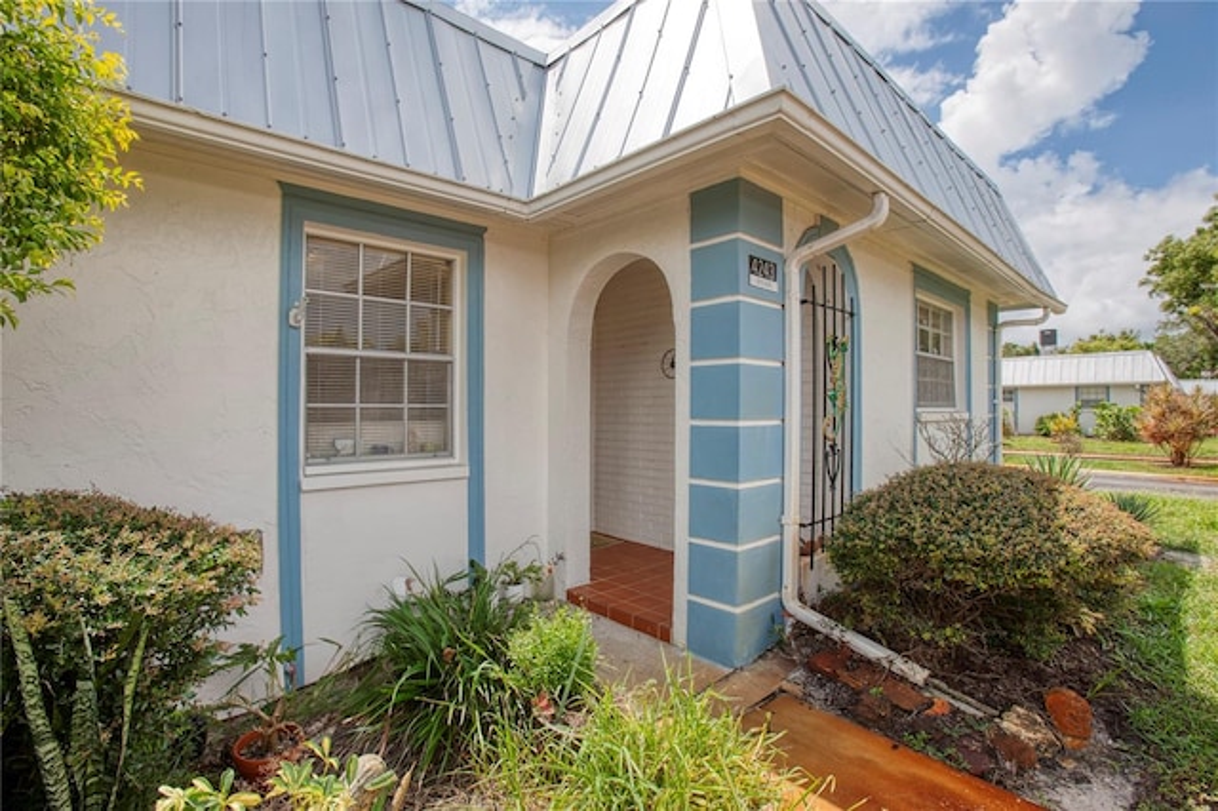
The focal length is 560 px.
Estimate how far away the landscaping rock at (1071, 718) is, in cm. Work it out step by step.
Edges: (1051, 688), (1083, 748)
Physical span: about 37.3 cm
Span in pixels = sqrt((1083 - 1051)^2 + (748 - 688)^2) = 68 px
Depth = focal length * physical span / span in pixels = 560 * 37.3 / 68 = 307.2 cm
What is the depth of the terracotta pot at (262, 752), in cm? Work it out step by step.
Edges: (236, 772), (297, 724)
Physical span: about 35.7 cm
Span in pixels = sqrt((297 - 236)^2 + (772 - 724)^2) = 78 px
Depth = focal length * physical span / span in pixels = 560 * 35.7 / 78 = 256.3 cm
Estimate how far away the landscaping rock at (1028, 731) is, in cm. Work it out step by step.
Edges: (1003, 712), (1059, 749)
Physical span: about 36.3 cm
Span in pixels = sqrt((1059 - 1003)^2 + (749 - 712)^2) = 67 px
Depth = focal length * physical span / span in pixels = 560 * 36.3 / 67 = 303.4 cm
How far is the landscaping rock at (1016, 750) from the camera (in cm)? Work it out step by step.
Edges: (988, 729), (1035, 767)
Physical span: about 30.5 cm
Span in pixels = sqrt((1035 - 988)^2 + (767 - 729)^2) = 60 px
Depth = focal length * physical span / span in pixels = 560 * 30.5 / 60 = 284.7 cm
